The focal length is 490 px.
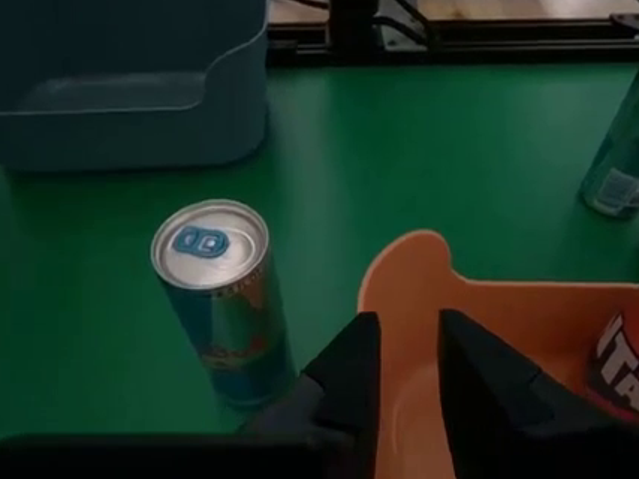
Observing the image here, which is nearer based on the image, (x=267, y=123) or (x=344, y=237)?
(x=344, y=237)

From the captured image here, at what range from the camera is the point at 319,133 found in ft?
1.604

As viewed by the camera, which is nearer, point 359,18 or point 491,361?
point 491,361

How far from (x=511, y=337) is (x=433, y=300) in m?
0.067

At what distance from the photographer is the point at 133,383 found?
0.324 metres

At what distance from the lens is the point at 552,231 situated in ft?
1.291

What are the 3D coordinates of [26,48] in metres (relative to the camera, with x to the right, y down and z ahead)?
(-0.294, -0.192, 0.512)

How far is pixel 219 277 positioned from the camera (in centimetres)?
21.2

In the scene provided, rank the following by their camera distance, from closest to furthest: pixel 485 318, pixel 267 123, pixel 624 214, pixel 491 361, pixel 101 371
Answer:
pixel 491 361, pixel 485 318, pixel 101 371, pixel 624 214, pixel 267 123

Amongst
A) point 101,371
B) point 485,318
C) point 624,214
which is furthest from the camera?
point 624,214

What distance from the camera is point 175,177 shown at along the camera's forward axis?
0.455 m

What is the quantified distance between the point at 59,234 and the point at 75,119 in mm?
94

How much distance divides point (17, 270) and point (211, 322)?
245 mm

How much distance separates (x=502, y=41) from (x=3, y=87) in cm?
53.7

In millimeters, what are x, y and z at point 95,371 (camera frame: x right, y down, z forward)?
(-148, 88, 331)

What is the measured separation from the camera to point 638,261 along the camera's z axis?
370 mm

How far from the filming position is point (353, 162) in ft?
1.507

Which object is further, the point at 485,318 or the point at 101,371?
the point at 101,371

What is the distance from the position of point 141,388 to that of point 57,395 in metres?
0.053

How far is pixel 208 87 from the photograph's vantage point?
0.380 meters

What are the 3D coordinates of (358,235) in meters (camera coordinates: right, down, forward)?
(0.032, -0.003, 0.399)

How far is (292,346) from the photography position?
0.337 m

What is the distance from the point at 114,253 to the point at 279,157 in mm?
168
